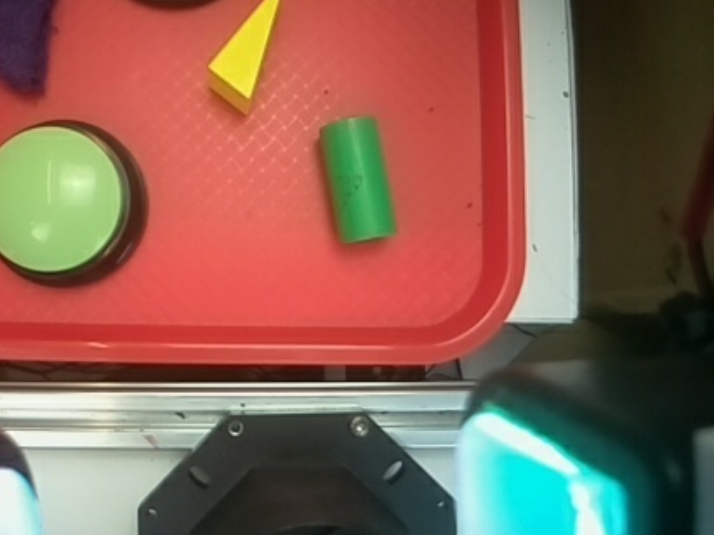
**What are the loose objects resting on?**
They are resting on a red tray with a raised rim.

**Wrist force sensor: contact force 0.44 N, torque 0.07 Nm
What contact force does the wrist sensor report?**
The wrist sensor reports a contact force of 0.44 N.

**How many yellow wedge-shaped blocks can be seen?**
Just one

**Could you figure out which of the green button at pixel [58, 198] and the tray at pixel [157, 330] is farther away? Answer in a sentence.**
The tray is the more distant one.

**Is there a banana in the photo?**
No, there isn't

